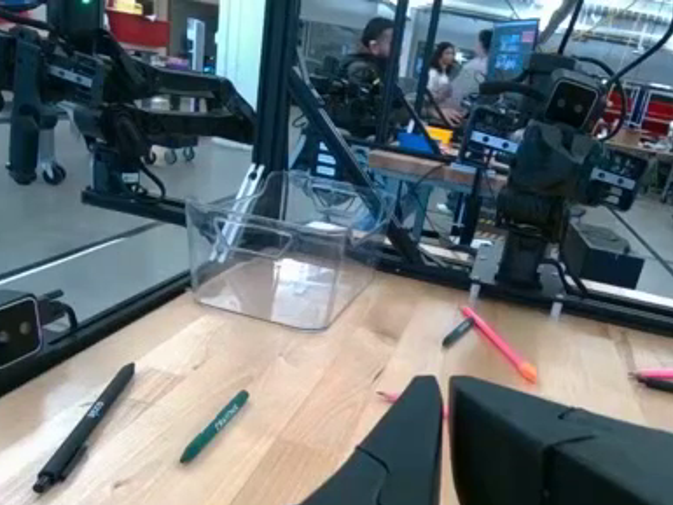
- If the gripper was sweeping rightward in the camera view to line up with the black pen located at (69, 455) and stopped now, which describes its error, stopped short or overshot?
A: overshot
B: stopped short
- A: overshot
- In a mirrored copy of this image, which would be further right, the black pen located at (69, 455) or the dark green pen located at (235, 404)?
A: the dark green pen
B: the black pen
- B: the black pen
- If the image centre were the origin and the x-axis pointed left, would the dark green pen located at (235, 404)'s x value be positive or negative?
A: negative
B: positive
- B: positive
